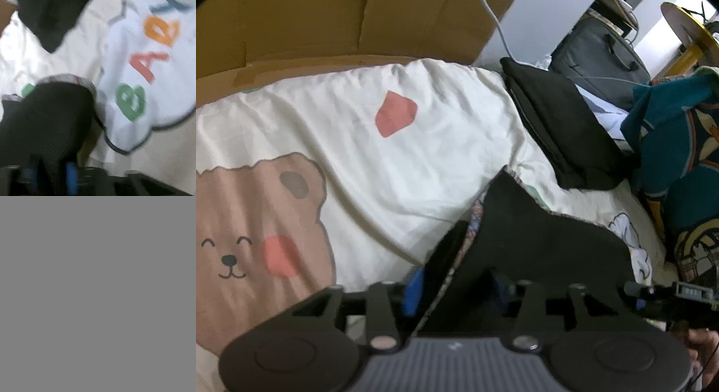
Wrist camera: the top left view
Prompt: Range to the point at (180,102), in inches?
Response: 5.0 in

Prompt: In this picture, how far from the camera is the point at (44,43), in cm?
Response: 27.9 cm

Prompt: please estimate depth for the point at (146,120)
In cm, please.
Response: 14.4 cm

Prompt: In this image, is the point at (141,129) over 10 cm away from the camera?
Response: Yes

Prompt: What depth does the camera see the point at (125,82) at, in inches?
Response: 7.0 in

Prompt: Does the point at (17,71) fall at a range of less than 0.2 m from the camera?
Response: No

